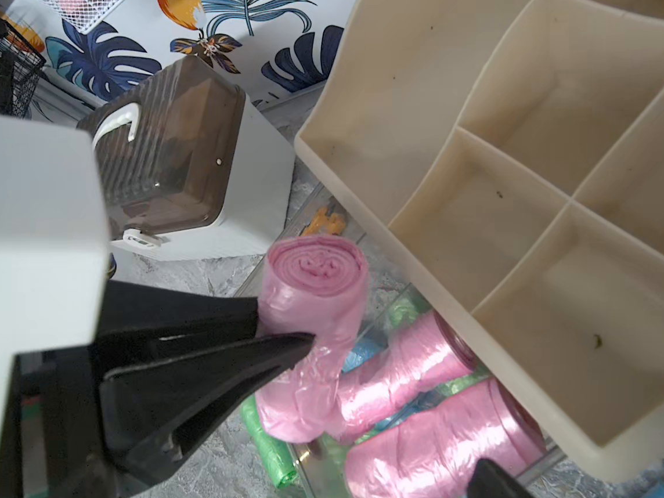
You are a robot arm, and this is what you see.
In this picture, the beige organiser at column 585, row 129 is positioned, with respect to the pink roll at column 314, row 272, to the right.
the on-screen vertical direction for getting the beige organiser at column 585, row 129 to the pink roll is down
